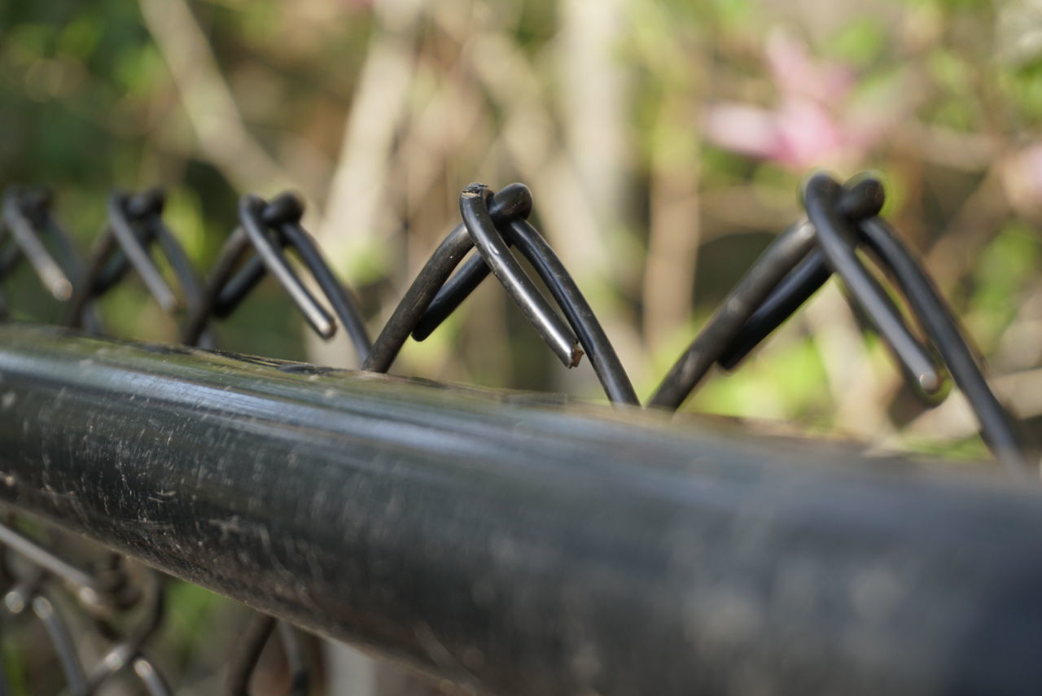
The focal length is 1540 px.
What's the camera depth reading for the wire fence tine at pixel <516, 275>? Tell me briefly.
Answer:
Around 21 cm.
Let's figure out how wide the pink flower at pixel <795, 112> is. Tell me briefly.
Answer:
About 9 cm, judging by the image.
Figure out the length of the bent wire end at pixel <864, 282>. Tell me briefly.
Answer:
close to 3 cm
How long is the wire fence tine at pixel <516, 275> in actual size? Tell me briefly.
Answer:
3 cm or so.
what is distance between the bent wire end at pixel <864, 282> and the pink flower at pixel <795, 112>
Tell me briefly.
Answer:
Looks like 62 cm.
